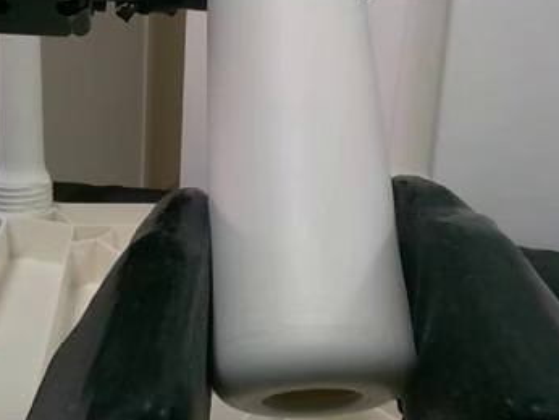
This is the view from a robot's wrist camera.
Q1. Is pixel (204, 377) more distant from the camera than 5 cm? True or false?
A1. True

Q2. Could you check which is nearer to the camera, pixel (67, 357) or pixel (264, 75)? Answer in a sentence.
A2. Between pixel (67, 357) and pixel (264, 75), the one more in the foreground is pixel (67, 357).

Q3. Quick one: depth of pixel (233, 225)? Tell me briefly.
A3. The distance between the lens and pixel (233, 225) is 8.2 cm.

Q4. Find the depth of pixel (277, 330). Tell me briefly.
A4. The range from the camera to pixel (277, 330) is 7.4 cm.

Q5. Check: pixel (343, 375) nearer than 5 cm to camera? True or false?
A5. False

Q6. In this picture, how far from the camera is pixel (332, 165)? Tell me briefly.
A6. The photo places pixel (332, 165) at a depth of 8.3 cm.

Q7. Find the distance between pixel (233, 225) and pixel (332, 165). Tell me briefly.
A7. The distance separating pixel (233, 225) and pixel (332, 165) is roughly 1.4 cm.

